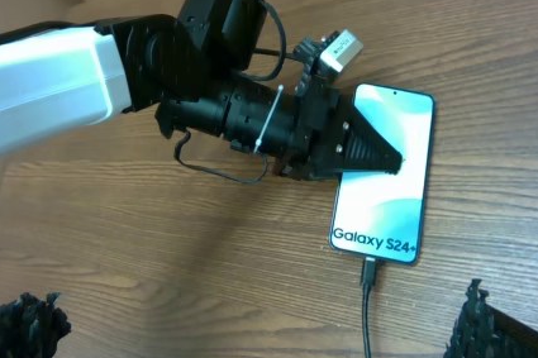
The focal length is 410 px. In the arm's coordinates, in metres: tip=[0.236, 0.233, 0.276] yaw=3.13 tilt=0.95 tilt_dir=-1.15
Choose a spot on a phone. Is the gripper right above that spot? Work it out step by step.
Phone: at (376, 232)
Spot straight below the gripper: (445, 335)
Offset right in the picture ≈ -0.042 m
Offset up in the picture ≈ 0.086 m
Picture right, in the arm's axes = (cos(yaw), sin(yaw)) = (cos(3.13), sin(3.13)) = (-1.000, 0.012)
Picture up, in the arm's axes = (-sin(yaw), cos(yaw)) = (-0.012, -1.000)
Move = offset right × picture right + offset up × picture up = -0.042 × (-1.000, 0.012) + 0.086 × (-0.012, -1.000) = (0.041, -0.087) m
New position = tip + move = (0.236, 0.233) + (0.041, -0.087) = (0.277, 0.146) m
Distance to move = √(0.041² + (-0.087)²) = 0.096 m
Lined up (within 0.02 m)? 0.096 ≥ 0.02, so no
